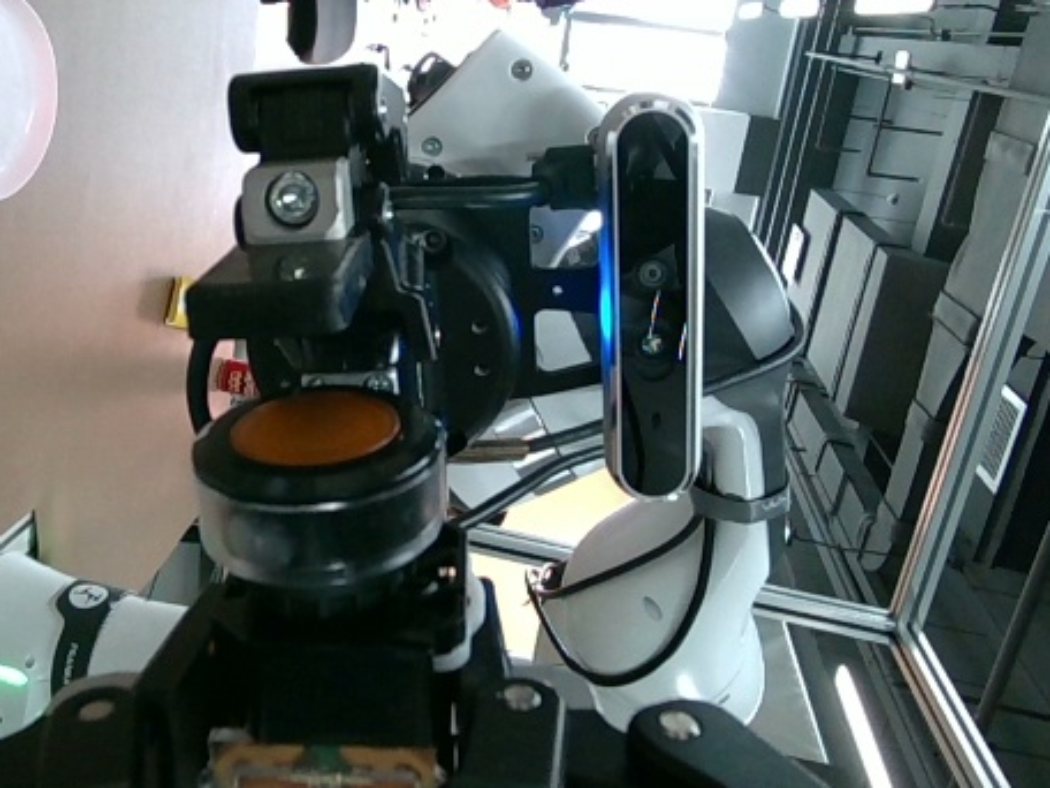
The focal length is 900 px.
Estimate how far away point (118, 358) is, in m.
1.160
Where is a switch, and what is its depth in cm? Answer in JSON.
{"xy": [321, 498], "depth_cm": 13.0}
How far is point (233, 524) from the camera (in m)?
0.133
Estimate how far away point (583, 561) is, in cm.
59.7
